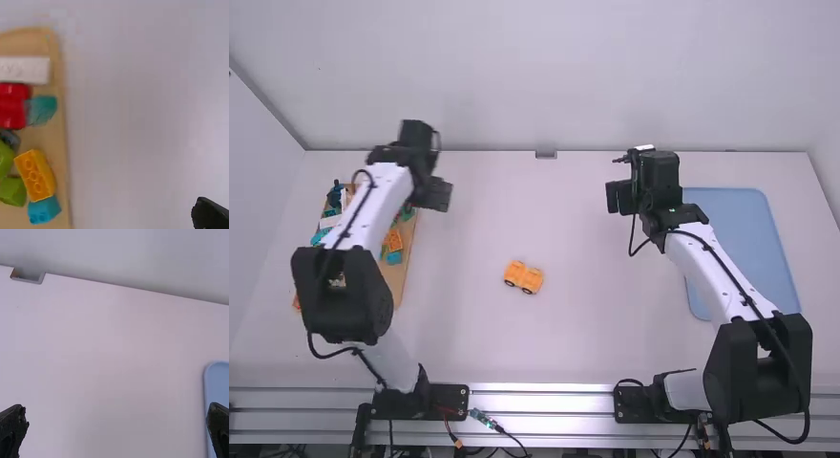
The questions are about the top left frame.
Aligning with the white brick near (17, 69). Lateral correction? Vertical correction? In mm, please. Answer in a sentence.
The move is 92 millimetres to the left and 25 millimetres up.

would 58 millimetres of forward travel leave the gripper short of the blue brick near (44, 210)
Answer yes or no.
yes

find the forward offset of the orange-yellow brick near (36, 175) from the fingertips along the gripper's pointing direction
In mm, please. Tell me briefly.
Around 148 millimetres forward.

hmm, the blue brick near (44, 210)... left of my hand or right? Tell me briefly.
Left!

